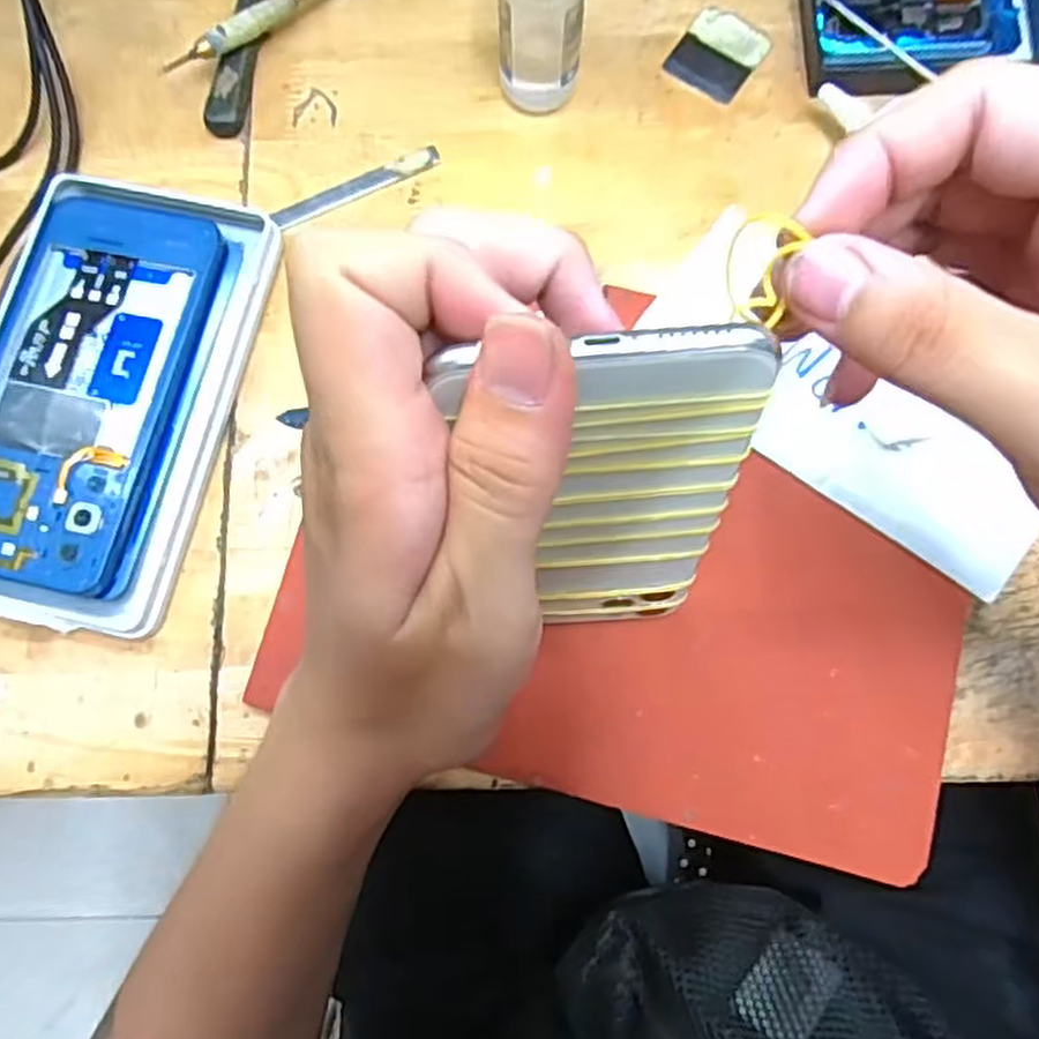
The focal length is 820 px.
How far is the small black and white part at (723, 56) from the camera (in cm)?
36.2
